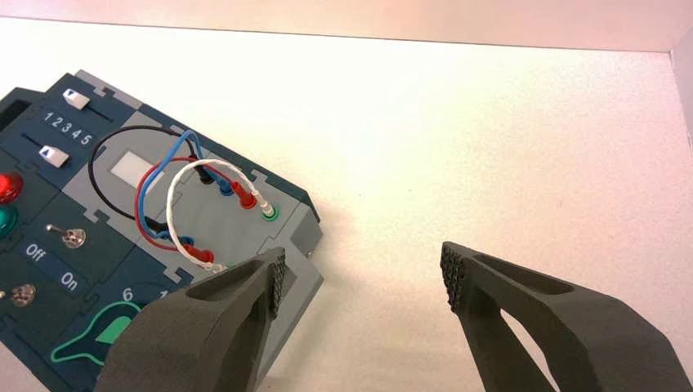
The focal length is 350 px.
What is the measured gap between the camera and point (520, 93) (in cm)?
40.1

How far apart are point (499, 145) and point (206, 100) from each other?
1.175 feet

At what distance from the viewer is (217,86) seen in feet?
1.48

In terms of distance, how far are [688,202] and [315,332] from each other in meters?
0.38

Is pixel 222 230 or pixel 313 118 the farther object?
pixel 313 118

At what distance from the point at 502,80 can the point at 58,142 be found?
1.572ft

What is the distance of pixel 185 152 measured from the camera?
0.31 meters

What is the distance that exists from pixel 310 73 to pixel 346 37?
7.5 cm

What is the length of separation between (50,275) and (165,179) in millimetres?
116

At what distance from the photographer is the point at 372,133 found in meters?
0.40

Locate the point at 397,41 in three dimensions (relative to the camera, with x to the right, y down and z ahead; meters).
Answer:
(0.074, -0.205, 0.452)

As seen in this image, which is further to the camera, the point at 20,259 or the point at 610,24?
the point at 610,24

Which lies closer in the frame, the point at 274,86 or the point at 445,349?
the point at 445,349

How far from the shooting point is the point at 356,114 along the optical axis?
412 mm

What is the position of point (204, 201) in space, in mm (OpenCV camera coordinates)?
(-114, 3, 291)

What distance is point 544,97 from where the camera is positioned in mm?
395

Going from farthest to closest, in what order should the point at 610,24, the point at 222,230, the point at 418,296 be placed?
the point at 610,24
the point at 418,296
the point at 222,230

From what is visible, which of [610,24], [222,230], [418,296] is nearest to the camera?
[222,230]

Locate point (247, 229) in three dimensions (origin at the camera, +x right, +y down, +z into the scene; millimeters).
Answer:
(-75, 26, 278)

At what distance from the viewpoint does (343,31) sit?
460mm

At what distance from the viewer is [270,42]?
0.47m

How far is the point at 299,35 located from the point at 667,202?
0.46m

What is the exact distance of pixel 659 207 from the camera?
1.091ft
